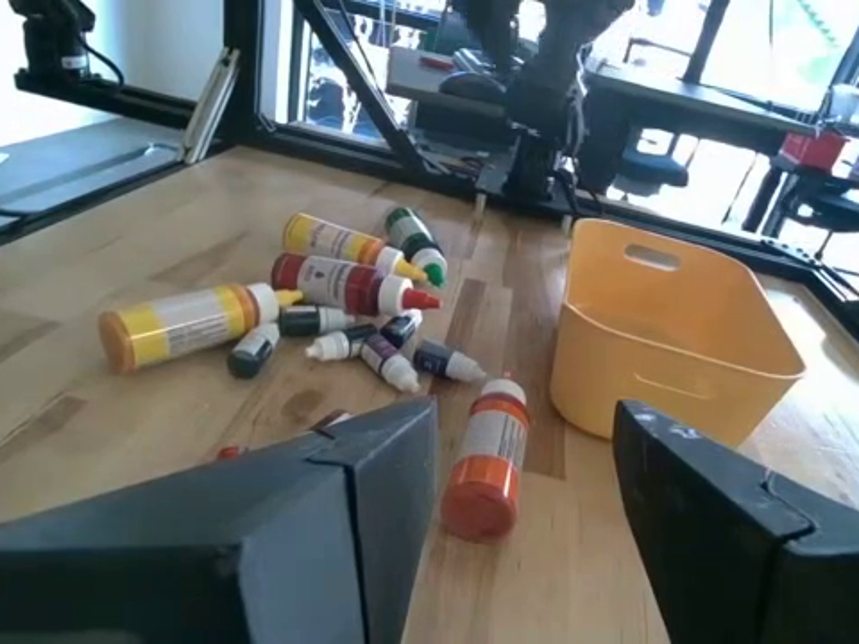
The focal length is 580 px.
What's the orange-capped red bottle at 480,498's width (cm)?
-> 3.0 cm.
